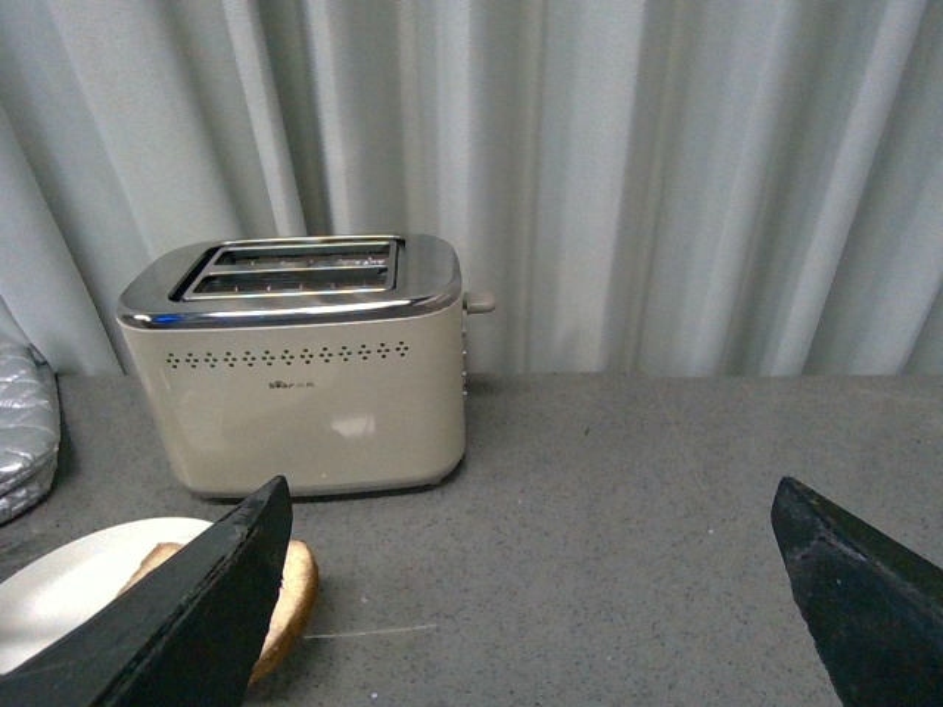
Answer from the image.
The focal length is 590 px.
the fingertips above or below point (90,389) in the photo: Below.
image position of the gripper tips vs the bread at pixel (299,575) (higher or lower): Higher.
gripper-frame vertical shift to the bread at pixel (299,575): Down: 22.6 cm.
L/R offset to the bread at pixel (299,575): Left: 11.5 cm.
